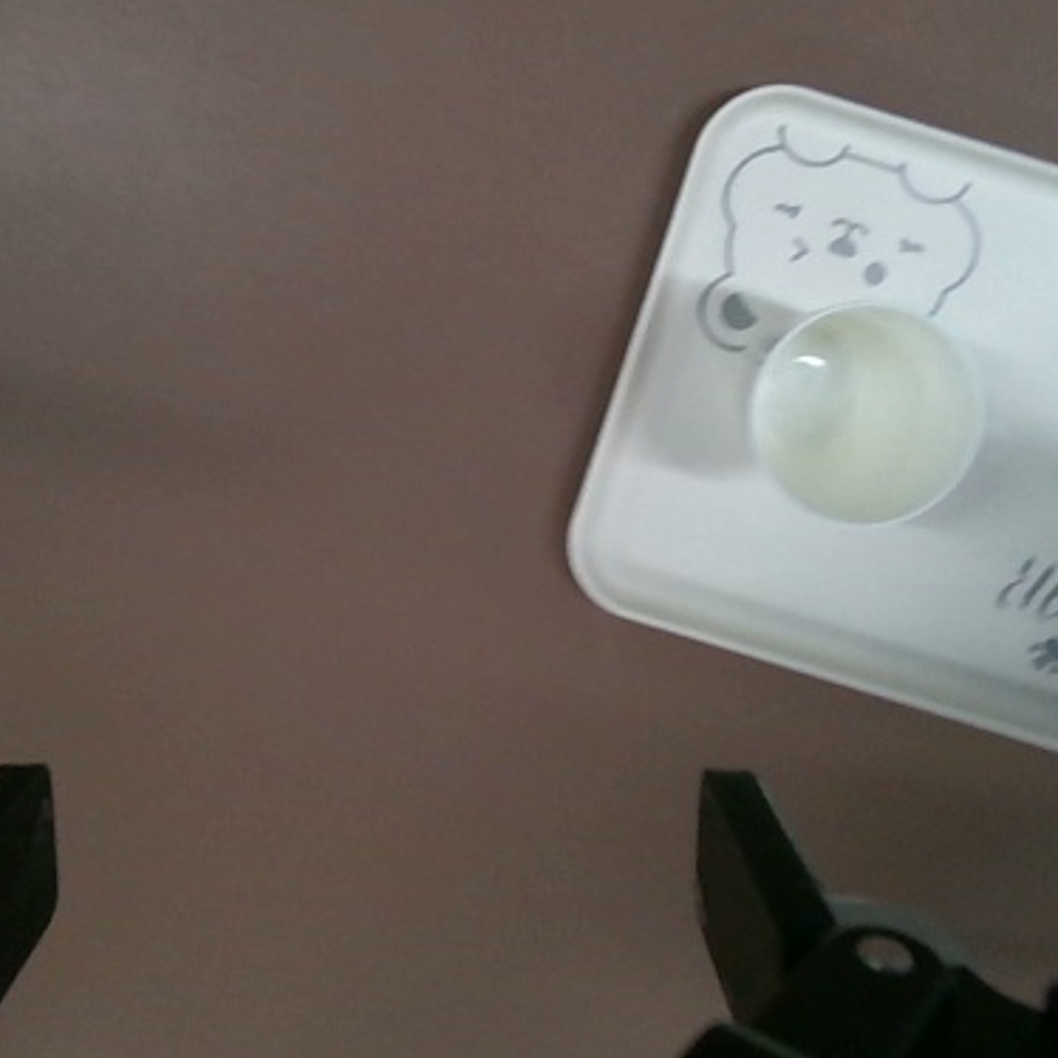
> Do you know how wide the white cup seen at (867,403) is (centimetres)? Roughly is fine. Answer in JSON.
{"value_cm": 9}
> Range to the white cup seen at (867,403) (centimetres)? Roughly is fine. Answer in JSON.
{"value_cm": 44}
